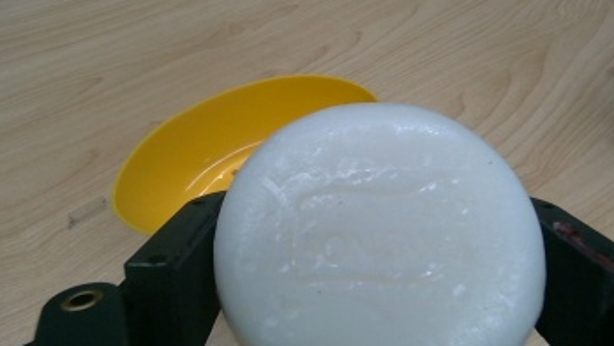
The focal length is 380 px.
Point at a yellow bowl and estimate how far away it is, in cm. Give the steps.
Location: (184, 163)
Endpoints: (113, 204), (328, 76)
Size in pixels = √((328 − 113)² + (204 − 76)²) = 250 px
Physical size ≈ 11.6 cm
Distance from the camera = focal length × physical size ÷ size in pixels = 380 × 11.6 ÷ 250 = 17.6 cm
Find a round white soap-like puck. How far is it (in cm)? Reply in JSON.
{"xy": [378, 244], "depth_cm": 6.5}
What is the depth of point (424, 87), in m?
0.275
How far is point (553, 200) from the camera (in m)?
0.228
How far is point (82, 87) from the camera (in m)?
0.263
